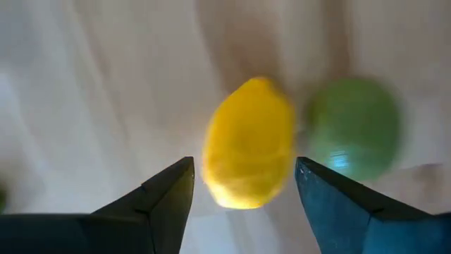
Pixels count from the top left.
- Which way, right or left, should a helper shove the green toy at (354, 127), as seen by the camera, so the gap between it and the gripper grows?
- Right
- Would light from a torch held at the green toy at (354, 127) have to travel right or left across the picture to reach the lemon-shaped toy at (249, 143)?
- Left
